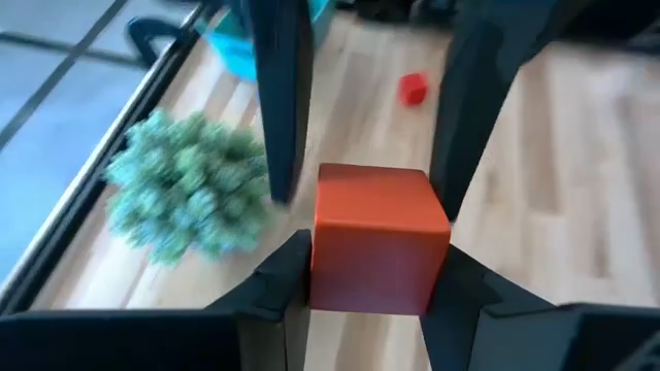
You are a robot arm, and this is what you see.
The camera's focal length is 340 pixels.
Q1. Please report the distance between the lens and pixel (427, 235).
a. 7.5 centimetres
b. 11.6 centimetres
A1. a.

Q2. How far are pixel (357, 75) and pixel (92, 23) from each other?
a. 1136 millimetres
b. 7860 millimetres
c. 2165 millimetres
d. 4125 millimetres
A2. c.

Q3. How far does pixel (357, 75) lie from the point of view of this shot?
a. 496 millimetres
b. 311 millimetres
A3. a.

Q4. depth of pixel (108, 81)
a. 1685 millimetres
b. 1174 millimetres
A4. a.

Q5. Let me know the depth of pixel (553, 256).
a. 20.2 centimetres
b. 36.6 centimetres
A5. b.

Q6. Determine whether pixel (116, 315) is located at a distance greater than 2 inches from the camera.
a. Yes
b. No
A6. b.

